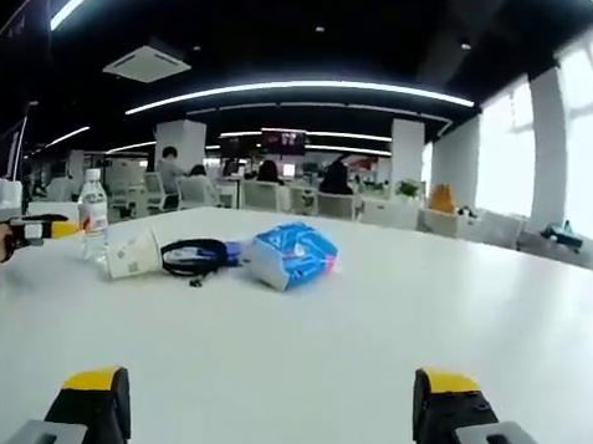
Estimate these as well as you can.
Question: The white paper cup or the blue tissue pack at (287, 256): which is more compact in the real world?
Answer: The white paper cup.

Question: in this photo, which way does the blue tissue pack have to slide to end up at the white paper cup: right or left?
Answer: Left.

